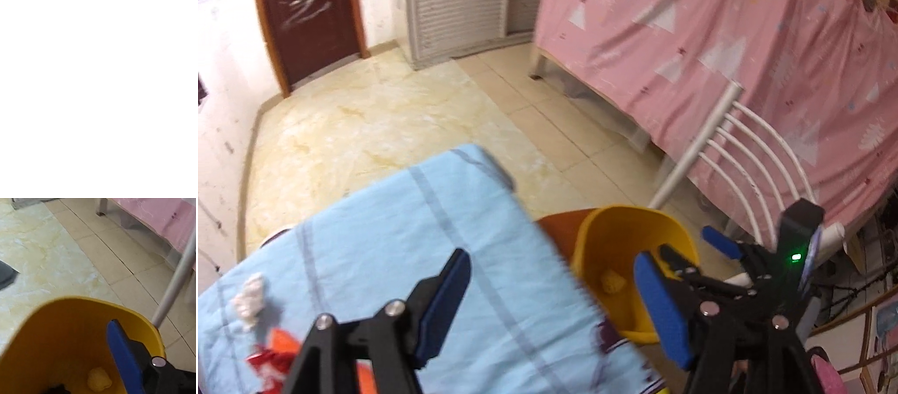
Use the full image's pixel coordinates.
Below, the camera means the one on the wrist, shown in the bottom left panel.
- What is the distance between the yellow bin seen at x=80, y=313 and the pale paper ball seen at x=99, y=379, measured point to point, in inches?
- roughly 6.4 in
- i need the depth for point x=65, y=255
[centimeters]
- roughly 131.4 cm
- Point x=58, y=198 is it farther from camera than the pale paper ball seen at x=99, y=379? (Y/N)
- Y
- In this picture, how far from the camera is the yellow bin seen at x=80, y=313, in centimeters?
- roughly 31.7 cm
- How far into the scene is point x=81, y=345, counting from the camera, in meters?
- roughly 0.390 m
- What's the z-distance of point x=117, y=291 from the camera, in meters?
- roughly 1.155 m
